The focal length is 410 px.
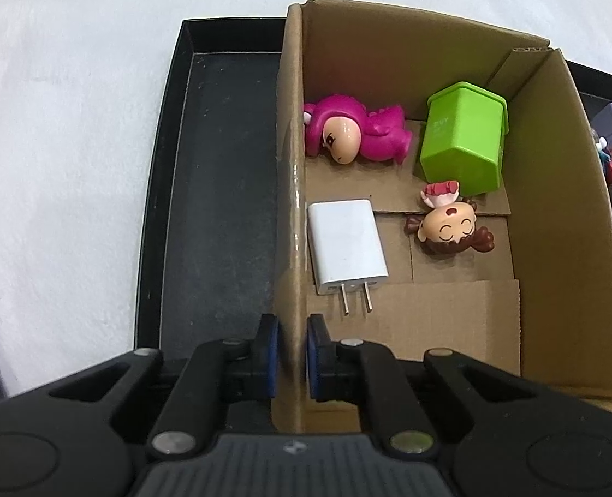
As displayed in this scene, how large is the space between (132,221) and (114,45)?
0.161m

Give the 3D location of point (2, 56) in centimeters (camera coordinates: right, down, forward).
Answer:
(-28.7, -17.8, 27.3)

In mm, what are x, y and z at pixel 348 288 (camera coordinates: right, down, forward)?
(22, 21, 215)

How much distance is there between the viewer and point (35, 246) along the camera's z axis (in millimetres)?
234

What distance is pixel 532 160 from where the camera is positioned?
8.57 inches

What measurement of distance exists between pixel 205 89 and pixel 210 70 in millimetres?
17

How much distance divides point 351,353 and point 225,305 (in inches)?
5.62

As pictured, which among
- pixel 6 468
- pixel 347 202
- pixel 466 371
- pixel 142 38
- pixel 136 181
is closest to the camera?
pixel 6 468

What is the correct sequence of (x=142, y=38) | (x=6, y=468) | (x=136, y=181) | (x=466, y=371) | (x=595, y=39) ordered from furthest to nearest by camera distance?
(x=595, y=39) → (x=142, y=38) → (x=136, y=181) → (x=466, y=371) → (x=6, y=468)

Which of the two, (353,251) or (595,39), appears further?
(595,39)

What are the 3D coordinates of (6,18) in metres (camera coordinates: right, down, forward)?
(-0.312, -0.235, 0.286)

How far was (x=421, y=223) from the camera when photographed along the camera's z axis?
0.765 ft

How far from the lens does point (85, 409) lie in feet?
0.208

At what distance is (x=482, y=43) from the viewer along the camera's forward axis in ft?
0.611

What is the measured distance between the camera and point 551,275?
203 mm

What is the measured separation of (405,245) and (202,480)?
0.207m

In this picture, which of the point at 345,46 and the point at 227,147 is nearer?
the point at 345,46

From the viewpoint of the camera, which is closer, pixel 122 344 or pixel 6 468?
pixel 6 468

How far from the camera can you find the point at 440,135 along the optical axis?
219 millimetres

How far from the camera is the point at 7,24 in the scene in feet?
0.930

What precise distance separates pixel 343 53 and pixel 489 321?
178mm

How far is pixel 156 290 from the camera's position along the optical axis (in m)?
0.221

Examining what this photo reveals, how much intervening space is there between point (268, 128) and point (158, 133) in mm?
76
